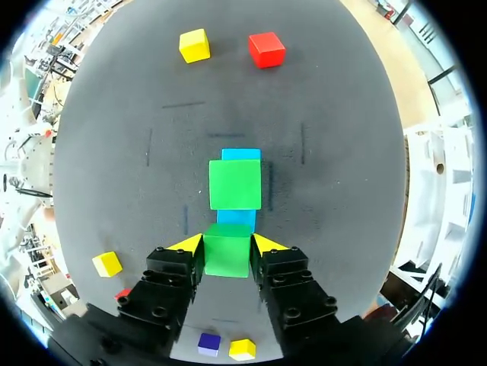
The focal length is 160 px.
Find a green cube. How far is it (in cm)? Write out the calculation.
Position in the image: (233, 178)
Edges: (209, 185), (260, 184)
Size in pixels = √((260 − 209)² + (185 − 184)²) = 51 px
Real size ≈ 3.0 cm
Distance = focal length × real size ÷ size in pixels = 160 × 3.0 ÷ 51 = 9.4 cm
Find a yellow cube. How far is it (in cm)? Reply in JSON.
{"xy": [193, 42], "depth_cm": 12.6}
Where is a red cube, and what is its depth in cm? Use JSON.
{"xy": [268, 51], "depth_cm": 12.1}
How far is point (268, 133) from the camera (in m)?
0.149
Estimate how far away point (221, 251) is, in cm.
9.1
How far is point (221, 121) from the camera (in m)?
0.153
